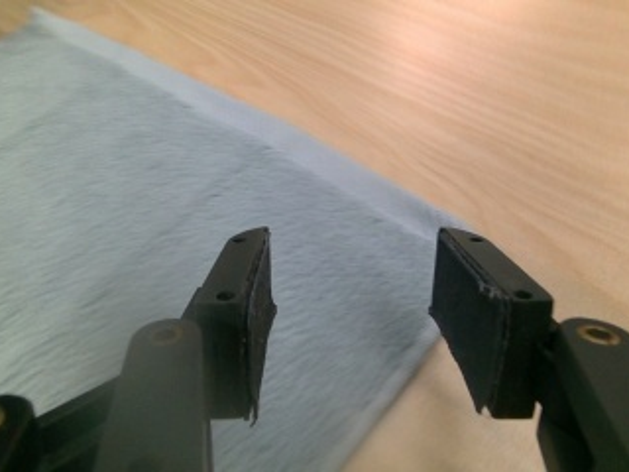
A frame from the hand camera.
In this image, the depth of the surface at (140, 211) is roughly 191 millimetres.
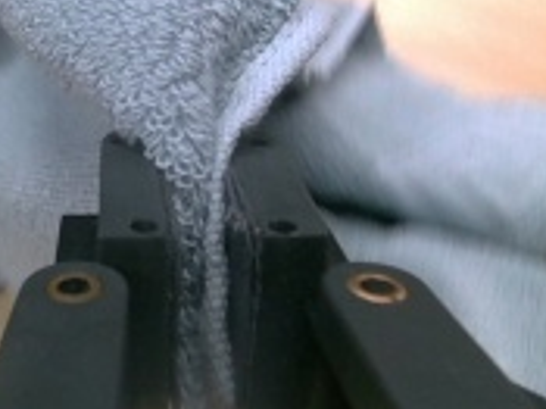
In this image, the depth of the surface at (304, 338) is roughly 82 millimetres.
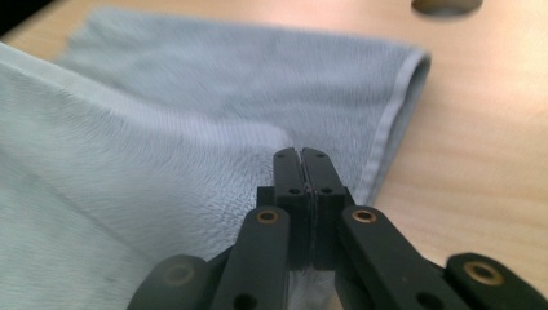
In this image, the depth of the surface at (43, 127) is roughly 227 millimetres.
